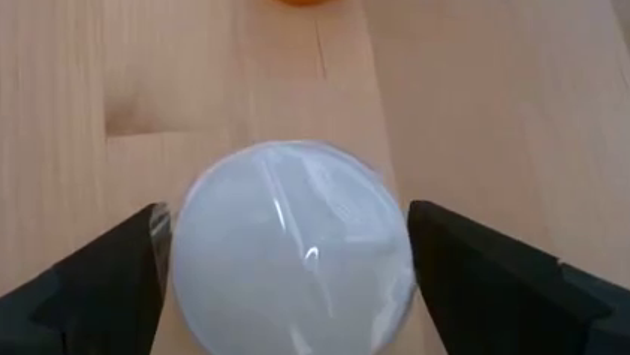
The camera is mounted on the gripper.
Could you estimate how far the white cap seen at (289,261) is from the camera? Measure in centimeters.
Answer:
9.0
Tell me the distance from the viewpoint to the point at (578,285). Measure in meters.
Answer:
0.076
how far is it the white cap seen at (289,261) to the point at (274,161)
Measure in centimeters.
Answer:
1.9
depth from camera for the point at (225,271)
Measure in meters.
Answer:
0.089
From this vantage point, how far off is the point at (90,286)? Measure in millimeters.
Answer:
65
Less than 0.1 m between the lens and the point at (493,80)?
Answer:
no
